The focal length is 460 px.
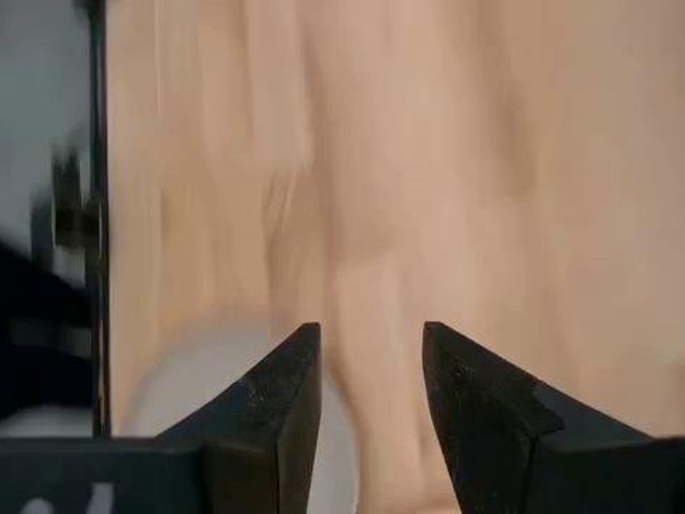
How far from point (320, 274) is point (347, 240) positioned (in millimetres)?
31

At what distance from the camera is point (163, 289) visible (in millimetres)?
368

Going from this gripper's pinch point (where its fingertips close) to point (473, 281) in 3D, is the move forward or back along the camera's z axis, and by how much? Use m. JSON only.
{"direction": "forward", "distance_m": 0.181}

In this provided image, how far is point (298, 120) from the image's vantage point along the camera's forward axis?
0.353 metres

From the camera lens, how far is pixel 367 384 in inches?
11.84

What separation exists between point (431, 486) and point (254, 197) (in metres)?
0.233

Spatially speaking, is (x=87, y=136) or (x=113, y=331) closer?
(x=113, y=331)

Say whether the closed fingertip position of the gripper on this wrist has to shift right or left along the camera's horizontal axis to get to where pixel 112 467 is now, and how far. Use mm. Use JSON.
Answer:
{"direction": "left", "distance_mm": 26}

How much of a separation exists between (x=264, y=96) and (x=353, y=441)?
0.266 meters

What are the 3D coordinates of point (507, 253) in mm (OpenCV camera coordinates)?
(102, -2, 287)

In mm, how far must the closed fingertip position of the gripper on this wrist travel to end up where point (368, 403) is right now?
203

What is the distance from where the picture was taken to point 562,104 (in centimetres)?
29.1

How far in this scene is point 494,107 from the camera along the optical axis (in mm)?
305

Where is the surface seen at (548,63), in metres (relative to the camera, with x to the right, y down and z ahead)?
(0.133, -0.125, 0.299)

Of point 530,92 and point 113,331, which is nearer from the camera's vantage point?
point 530,92

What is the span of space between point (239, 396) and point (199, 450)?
35 mm

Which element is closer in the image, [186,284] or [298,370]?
[298,370]

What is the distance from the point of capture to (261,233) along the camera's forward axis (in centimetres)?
34.7

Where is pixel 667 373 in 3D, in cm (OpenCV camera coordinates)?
(17.4, 6.3, 24.9)

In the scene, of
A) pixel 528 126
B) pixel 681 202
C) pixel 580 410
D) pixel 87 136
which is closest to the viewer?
pixel 580 410

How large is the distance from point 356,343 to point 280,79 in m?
0.215

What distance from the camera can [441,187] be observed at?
30.8 centimetres

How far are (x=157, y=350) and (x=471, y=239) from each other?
0.251 m

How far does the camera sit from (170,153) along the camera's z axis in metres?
0.390

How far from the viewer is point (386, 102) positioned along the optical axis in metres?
0.332

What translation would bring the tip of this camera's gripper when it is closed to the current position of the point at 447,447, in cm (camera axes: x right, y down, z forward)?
(1.2, 1.8, -1.8)

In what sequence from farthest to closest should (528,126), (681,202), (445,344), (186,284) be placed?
(186,284) > (528,126) > (681,202) > (445,344)
